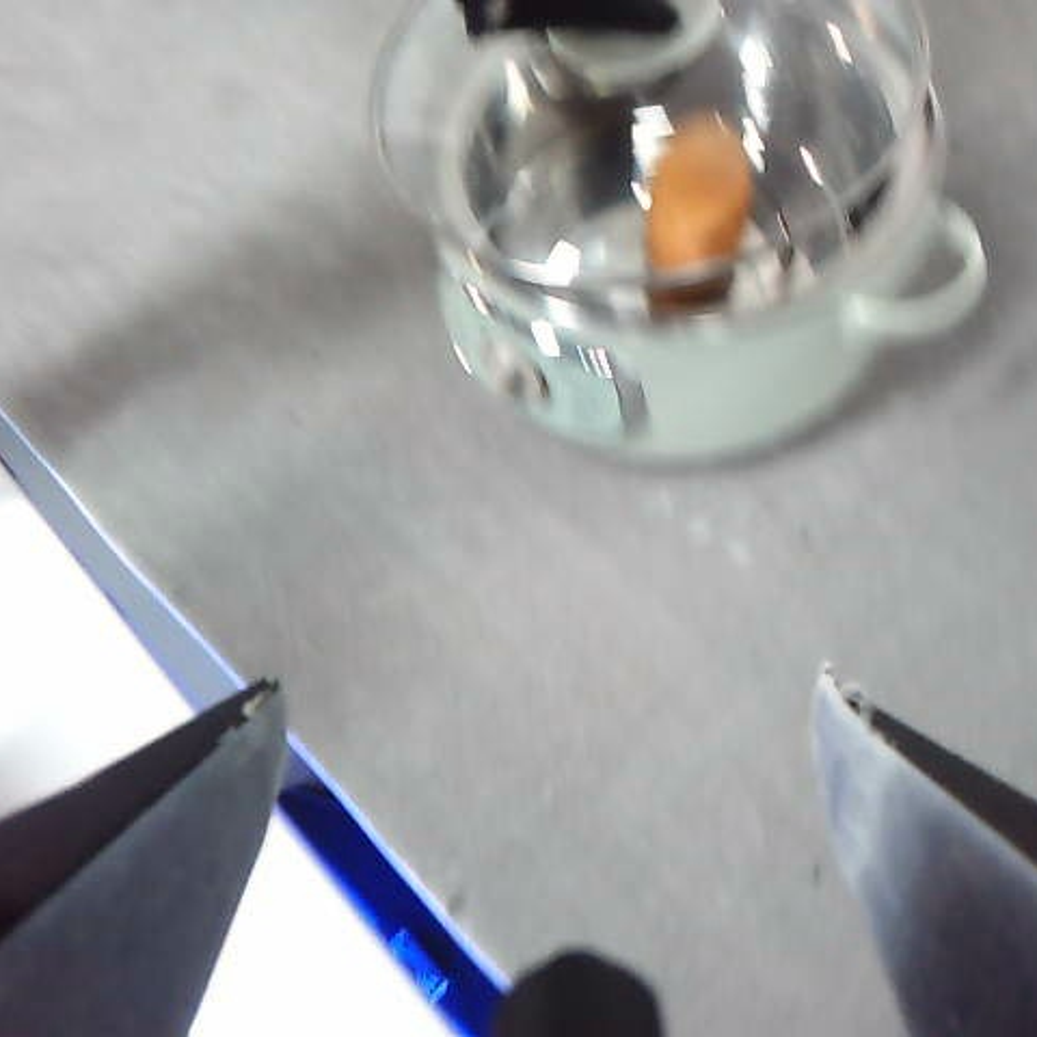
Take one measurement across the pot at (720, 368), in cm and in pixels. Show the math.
Real span: about 24.4 cm
Opposite edges: (433, 233), (977, 233)
Span in pixels = 977 - 433 = 544 px
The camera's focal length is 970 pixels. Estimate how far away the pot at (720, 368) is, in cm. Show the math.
Distance from the camera = focal length * real span / span in pixels = 970 * 24.4 / 544 = 43.5 cm
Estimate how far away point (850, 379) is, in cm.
49.1
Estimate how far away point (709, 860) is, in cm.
43.9
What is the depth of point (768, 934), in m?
0.425
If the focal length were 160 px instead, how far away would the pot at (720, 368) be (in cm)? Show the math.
Distance from the camera = focal length * real span / span in pixels = 160 * 24.4 / 544 = 7.2 cm
